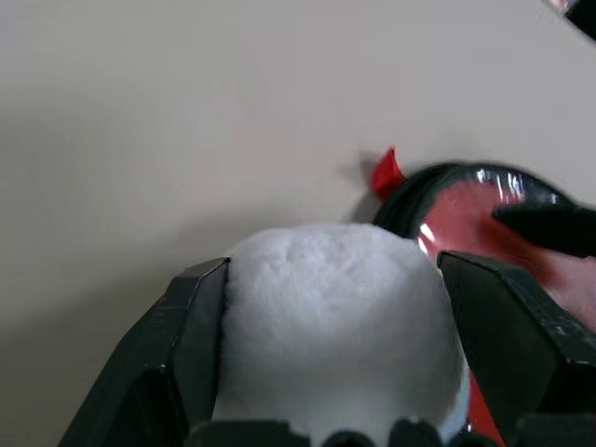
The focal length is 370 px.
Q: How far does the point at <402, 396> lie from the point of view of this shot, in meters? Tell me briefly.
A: The point at <402, 396> sits 0.079m from the camera.
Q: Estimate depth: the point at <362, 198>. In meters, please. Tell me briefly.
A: The point at <362, 198> is at a depth of 0.190m.
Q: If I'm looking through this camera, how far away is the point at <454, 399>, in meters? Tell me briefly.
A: The camera is separated from the point at <454, 399> by 0.083m.
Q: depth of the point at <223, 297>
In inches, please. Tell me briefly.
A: Relative to the camera, the point at <223, 297> sits at a depth of 3.4in.
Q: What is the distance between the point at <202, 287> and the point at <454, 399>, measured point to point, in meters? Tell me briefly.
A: The estimated distance from the point at <454, 399> to the point at <202, 287> is 0.063m.
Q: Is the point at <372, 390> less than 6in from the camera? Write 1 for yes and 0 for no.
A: 1
